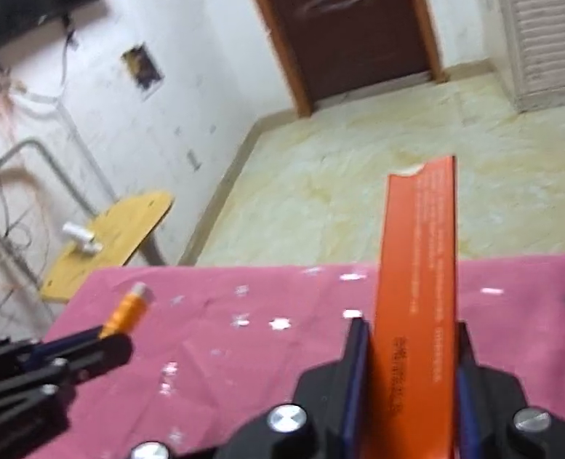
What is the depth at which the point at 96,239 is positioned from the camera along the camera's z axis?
109.2 cm

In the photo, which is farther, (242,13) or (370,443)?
(242,13)

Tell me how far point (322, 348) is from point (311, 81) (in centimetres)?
244.8

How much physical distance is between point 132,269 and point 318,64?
2.265 meters

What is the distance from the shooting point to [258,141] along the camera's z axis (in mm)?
2613

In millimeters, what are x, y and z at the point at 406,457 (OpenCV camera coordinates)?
(24, 50, 86)

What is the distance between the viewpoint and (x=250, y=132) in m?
2.595

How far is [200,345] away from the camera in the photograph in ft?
1.006

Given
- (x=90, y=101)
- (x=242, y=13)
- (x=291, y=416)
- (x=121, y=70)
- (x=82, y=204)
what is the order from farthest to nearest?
(x=242, y=13), (x=121, y=70), (x=90, y=101), (x=82, y=204), (x=291, y=416)

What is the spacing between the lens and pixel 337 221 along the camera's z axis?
1.668 metres

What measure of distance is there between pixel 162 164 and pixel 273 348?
5.366ft

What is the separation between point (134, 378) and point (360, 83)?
2.425 meters

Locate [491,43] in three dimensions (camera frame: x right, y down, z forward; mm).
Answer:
(985, -939, 1902)

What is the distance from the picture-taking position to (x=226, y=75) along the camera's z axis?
2.444 m

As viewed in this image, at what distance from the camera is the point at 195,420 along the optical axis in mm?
257

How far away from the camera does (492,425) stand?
0.070 m

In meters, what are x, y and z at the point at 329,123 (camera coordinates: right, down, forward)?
(0.242, -0.581, 2.409)

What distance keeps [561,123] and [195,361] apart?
5.893 ft

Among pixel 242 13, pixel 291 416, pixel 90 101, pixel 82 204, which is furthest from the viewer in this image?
pixel 242 13

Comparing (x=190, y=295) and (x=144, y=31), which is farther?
(x=144, y=31)

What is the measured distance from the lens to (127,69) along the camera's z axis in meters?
1.652

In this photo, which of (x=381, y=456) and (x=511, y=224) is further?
(x=511, y=224)

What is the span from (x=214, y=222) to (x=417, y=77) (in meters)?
1.374
